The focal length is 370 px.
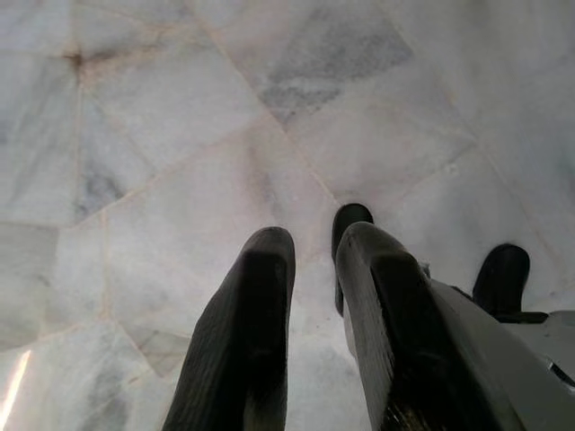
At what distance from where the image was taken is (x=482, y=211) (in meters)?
0.625

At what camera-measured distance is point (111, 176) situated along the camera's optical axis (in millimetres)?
686

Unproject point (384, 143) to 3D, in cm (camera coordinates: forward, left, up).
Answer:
(63.6, -16.1, 12.0)

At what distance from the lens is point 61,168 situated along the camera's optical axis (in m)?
0.695

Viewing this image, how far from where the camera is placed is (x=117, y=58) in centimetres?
67.2

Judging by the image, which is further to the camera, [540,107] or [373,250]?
[540,107]

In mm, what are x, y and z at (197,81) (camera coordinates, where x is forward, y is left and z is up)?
(659, 172, 237)

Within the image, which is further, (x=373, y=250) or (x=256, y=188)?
(x=256, y=188)

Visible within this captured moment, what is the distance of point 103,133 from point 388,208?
547mm

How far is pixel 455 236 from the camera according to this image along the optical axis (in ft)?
2.070

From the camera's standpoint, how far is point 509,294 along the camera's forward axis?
0.595 meters

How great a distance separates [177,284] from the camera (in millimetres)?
683

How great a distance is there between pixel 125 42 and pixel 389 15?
1.575ft

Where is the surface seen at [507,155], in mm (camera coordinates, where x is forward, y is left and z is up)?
(617, -367, 95)

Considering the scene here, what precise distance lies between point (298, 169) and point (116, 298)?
1.414 ft

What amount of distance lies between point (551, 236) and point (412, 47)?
1.323 ft

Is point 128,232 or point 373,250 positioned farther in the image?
point 128,232

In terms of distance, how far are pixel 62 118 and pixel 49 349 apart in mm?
458

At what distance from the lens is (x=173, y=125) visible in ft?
2.192

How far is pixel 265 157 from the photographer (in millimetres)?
655

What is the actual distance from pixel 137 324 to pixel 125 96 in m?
0.434
